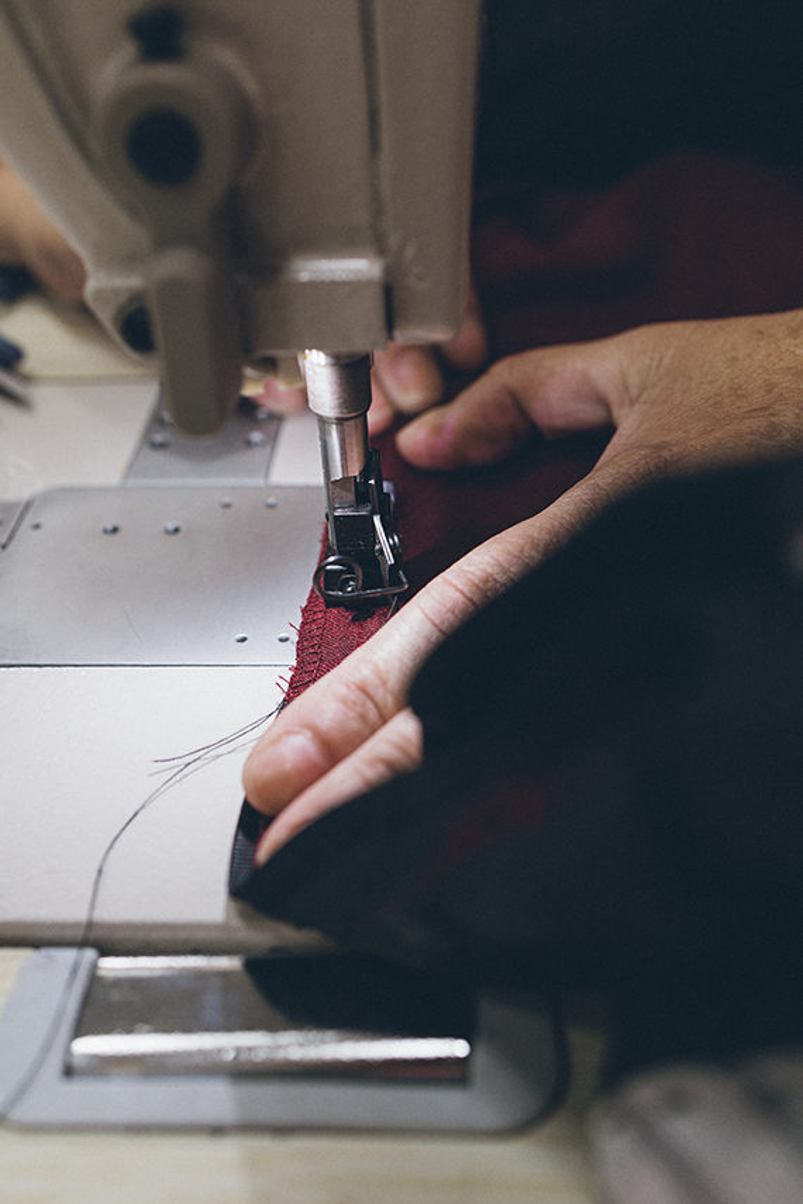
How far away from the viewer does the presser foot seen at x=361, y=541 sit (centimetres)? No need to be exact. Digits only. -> 25
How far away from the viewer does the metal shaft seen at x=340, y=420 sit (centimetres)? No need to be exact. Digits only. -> 22
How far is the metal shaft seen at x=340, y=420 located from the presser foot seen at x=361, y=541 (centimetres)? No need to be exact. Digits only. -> 4
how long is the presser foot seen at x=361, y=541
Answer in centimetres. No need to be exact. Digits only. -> 4
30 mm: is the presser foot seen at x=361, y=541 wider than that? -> nope
